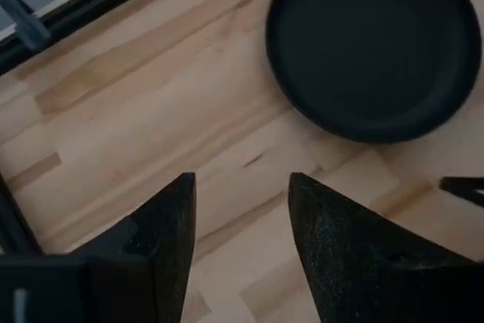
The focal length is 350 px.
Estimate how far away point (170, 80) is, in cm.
34.0
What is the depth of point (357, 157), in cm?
32.8
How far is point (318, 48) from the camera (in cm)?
33.4
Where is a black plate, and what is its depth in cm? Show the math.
Location: (373, 29)
Edge pixels: (267, 41), (481, 41)
Span in pixels = 481 - 267 = 214 px
Actual span ≈ 19.6 cm
Distance from the camera = focal length × actual span / span in pixels = 350 × 19.6 / 214 = 32.1 cm
